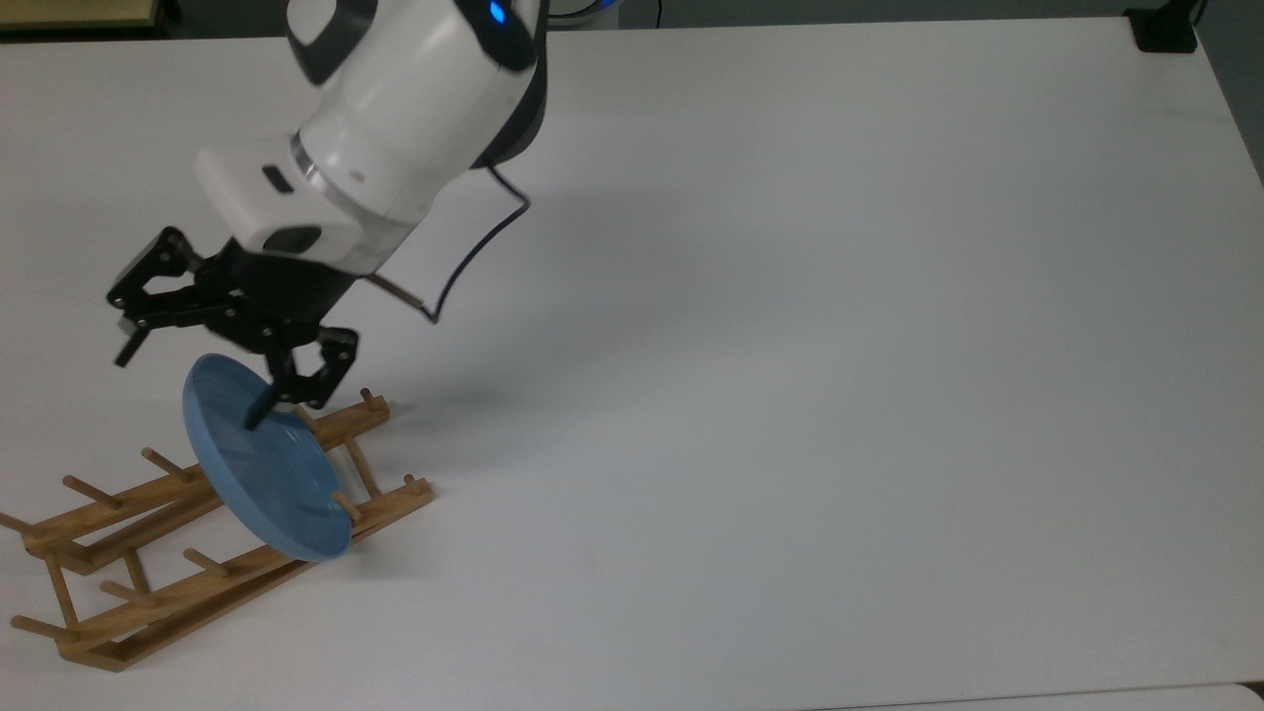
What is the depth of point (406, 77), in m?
0.476
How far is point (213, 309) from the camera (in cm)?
56.0
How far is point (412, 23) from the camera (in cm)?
47.4
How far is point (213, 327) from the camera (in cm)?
57.7
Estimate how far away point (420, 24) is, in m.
0.472
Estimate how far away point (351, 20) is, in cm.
50.2
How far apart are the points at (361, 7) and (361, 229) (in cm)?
12.5
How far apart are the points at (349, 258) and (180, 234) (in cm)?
11.9
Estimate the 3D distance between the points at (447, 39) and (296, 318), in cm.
20.5
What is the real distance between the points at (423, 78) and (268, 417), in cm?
28.9
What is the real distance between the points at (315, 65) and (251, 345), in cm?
19.1
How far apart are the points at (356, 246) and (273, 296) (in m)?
0.065
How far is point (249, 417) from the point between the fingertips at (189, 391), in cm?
4.4
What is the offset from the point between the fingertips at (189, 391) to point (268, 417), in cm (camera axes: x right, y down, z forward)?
4.9, 1.9, 1.5
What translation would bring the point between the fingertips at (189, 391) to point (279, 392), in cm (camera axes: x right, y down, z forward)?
6.4, 0.1, -0.2
